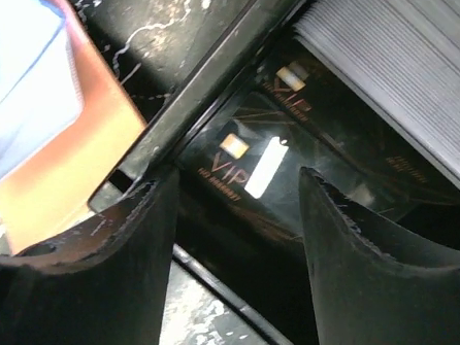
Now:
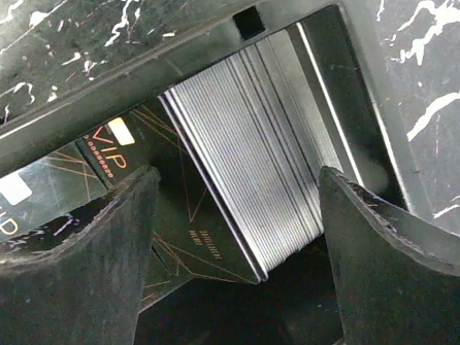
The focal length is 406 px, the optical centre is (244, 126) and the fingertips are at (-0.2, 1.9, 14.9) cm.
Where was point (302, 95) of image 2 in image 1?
out of view
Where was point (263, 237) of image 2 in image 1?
out of view
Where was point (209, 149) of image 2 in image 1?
[368, 74]
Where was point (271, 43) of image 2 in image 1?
out of view
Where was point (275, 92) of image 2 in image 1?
out of view
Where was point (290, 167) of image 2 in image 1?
out of view
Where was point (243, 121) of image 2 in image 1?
[397, 31]
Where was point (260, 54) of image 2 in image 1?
out of view
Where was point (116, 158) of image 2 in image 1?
[300, 102]
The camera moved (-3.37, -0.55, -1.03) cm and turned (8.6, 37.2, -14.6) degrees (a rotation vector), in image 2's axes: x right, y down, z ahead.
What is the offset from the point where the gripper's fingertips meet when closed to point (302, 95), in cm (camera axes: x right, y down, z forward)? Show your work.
Same point in image 1: out of view, so can't triangulate
Depth by eye ≈ 14.5 cm
Right of the camera = (x − centre x) × depth ÷ focal length = (302 − 244) × 14.5 ÷ 406 = 2.1 cm
Down from the camera = (y − centre y) × depth ÷ focal length = (95 − 126) × 14.5 ÷ 406 = -1.1 cm
From the fingertips = (right, down, depth) − fingertips = (2.1, -1.1, 14.5) − (-0.2, 1.9, 14.9) = (2.3, -3.0, -0.4) cm
Between the fingers? no
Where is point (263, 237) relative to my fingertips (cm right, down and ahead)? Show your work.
Same point in image 1: out of view, so can't triangulate
Depth by eye ≈ 15.1 cm
Right of the camera = (x − centre x) × depth ÷ focal length = (263 − 244) × 15.1 ÷ 406 = 0.7 cm
Down from the camera = (y − centre y) × depth ÷ focal length = (237 − 126) × 15.1 ÷ 406 = 4.1 cm
From the fingertips = (right, down, depth) − fingertips = (0.7, 4.1, 15.1) − (-0.2, 1.9, 14.9) = (0.9, 2.2, 0.2) cm
Between the fingers? maybe
